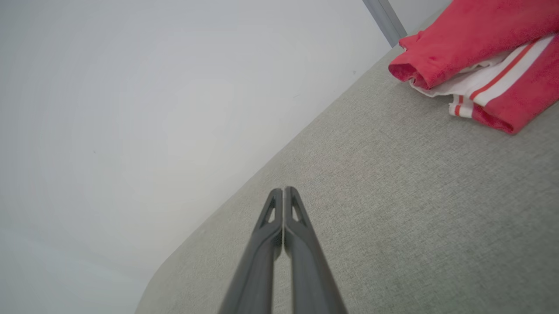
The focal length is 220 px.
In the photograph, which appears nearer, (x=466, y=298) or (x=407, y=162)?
(x=466, y=298)

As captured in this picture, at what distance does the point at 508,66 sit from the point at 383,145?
4.34 inches

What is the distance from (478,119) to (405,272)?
0.438 ft

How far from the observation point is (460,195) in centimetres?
15.1

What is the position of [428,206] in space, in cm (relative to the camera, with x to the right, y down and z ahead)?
(11.3, 2.5, 16.2)

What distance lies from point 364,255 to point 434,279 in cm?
5.0

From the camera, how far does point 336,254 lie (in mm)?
195

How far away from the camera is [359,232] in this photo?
0.625ft

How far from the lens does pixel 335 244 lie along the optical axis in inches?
7.88

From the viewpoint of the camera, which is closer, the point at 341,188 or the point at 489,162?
the point at 489,162

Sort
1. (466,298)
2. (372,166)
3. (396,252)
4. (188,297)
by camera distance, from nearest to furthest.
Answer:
(466,298), (396,252), (372,166), (188,297)

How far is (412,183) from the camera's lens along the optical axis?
18.1 cm

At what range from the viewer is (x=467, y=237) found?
0.445ft

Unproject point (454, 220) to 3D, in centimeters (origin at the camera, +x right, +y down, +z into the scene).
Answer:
(12.0, 3.2, 14.6)

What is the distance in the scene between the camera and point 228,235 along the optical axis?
0.363 meters

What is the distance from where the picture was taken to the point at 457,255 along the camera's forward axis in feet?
0.441

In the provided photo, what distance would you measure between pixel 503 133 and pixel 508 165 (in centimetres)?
3.0

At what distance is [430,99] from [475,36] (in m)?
0.064

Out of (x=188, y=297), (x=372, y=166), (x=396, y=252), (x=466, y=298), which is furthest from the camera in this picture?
(x=188, y=297)

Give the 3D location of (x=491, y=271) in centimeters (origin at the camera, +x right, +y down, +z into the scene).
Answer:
(12.3, 5.7, 11.9)

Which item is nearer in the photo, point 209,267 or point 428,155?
point 428,155

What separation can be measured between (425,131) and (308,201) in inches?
5.48

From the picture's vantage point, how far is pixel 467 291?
12.2 centimetres
